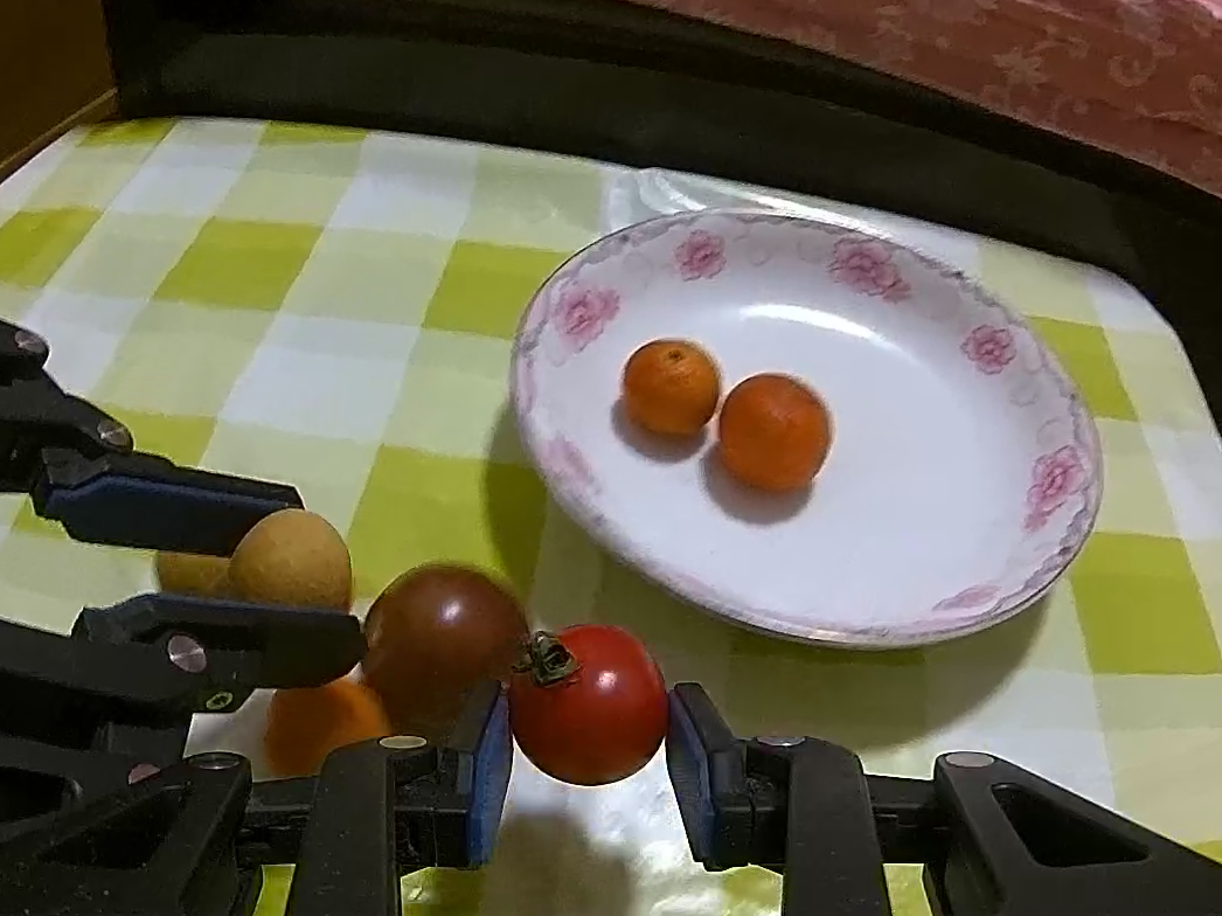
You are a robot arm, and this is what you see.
Input: Looking from the camera, on which side of the tan longan would you fail to find the red cherry tomato at pixel (588, 702), right or left?
1) right
2) left
Output: 2) left
Input: Along the camera's left-right direction, which way would the red cherry tomato at pixel (588, 702) have to move to get farther from the tan longan: left or right?
1) left
2) right
Output: 2) right
Input: A caption banner slides in from one edge of the photo. From which edge, bottom or top, must it come to cover the tan longan before the red cherry tomato at pixel (588, 702)?
1) top
2) bottom
Output: 1) top
